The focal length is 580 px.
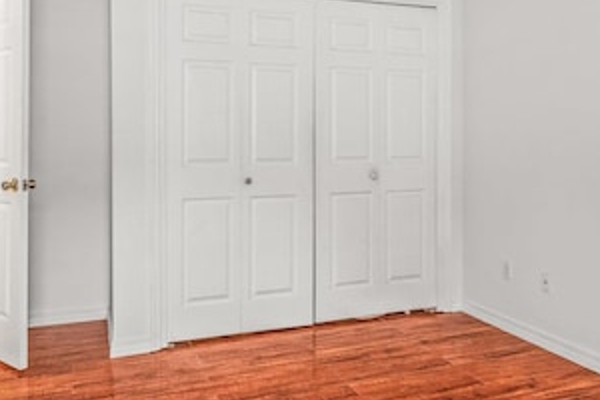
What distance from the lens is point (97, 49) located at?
3778mm

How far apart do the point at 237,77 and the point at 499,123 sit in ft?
5.46

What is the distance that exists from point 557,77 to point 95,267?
10.2ft

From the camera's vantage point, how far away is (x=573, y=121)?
120 inches

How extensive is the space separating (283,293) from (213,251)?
530 millimetres

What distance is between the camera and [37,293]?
3.81 meters

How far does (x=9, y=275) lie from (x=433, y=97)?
9.14ft

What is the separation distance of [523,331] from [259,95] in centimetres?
212

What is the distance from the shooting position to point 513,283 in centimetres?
357

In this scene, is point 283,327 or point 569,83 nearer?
point 569,83

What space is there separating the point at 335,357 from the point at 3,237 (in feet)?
6.17

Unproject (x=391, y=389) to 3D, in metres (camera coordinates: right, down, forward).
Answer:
(0.43, 0.89, 2.81)

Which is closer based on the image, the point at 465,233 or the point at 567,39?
the point at 567,39

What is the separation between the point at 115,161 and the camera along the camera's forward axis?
3.17 m

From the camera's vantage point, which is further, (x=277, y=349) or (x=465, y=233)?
(x=465, y=233)

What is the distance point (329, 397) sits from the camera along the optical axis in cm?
274

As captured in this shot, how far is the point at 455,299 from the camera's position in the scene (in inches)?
158

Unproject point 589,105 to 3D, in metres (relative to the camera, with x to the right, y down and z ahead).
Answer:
(1.51, -0.50, 2.95)

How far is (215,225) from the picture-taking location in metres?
3.47

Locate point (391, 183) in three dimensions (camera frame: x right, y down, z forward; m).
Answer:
(0.61, -0.12, 3.85)

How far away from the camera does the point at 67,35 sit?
3.71m
